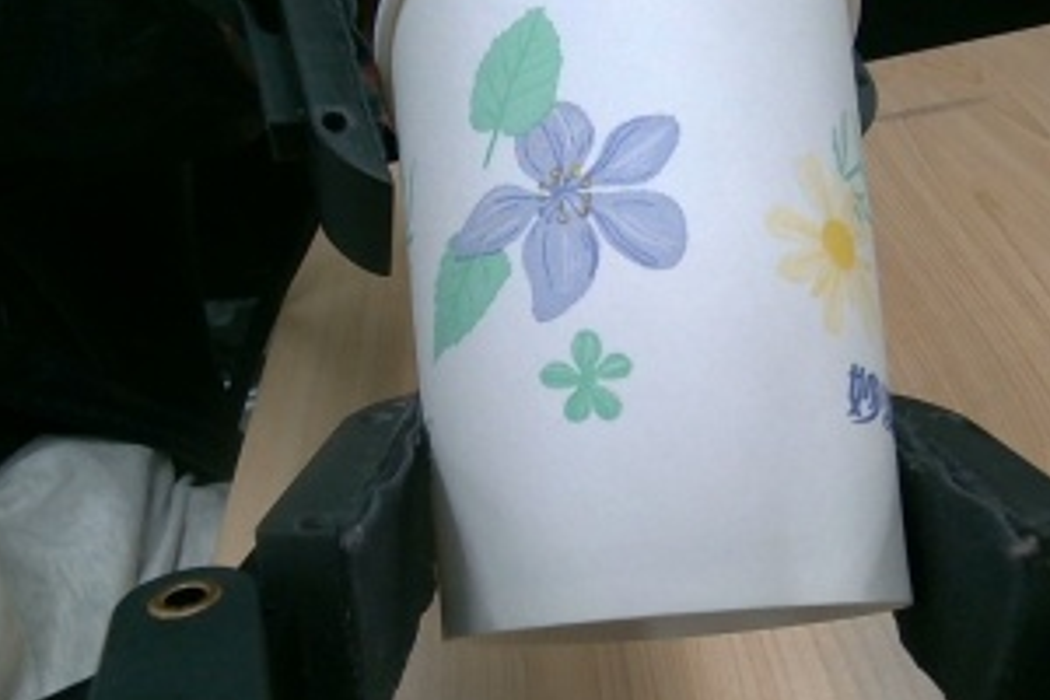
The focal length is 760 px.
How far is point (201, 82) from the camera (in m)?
0.286
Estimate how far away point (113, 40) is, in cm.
27.0
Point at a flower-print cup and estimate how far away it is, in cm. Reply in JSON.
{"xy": [645, 313], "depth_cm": 7.3}
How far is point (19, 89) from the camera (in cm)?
27.9
